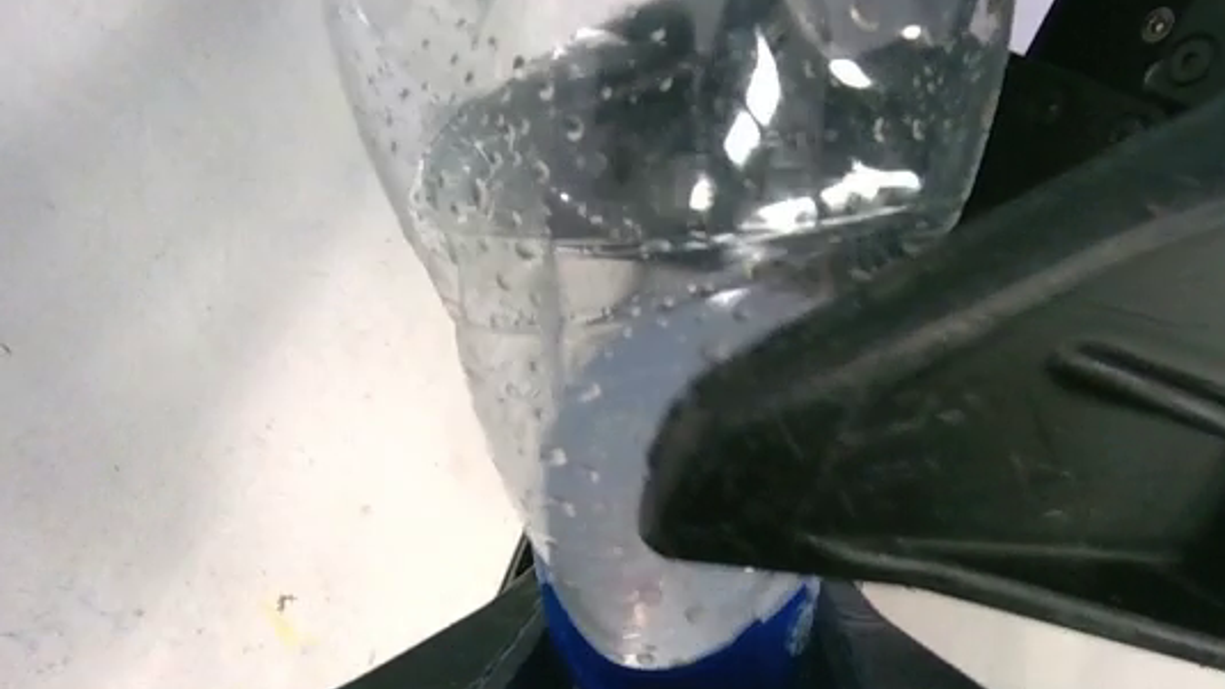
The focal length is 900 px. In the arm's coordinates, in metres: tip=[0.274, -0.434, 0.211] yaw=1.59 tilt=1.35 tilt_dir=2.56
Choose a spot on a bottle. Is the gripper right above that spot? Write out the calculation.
Bottle: at (658, 122)
Going straight down, the gripper lands at: (3, 530)
Gap right in the picture ≈ -0.072 m (measured in the arm's xy plane; from this camera angle, the point appears right of the landing spot)
Gap up in the picture ≈ 0.040 m
Picture right, in the arm's axes = (cos(yaw), sin(yaw)) = (cos(1.59), sin(1.59)) = (-0.019, 1.000)
Picture up, in the arm's axes = (-sin(yaw), cos(yaw)) = (-1.000, -0.019)
Move = gap right × picture right + gap up × picture up = -0.072 × (-0.019, 1.000) + 0.040 × (-1.000, -0.019) = (-0.039, -0.073) m
Goal = tip + move = (0.274, -0.434) + (-0.039, -0.073) = (0.235, -0.507) m
Distance to move = √((-0.039)² + (-0.073)²) = 0.083 m
Lined up (within 0.02 m)? 0.083 ≥ 0.02, so no
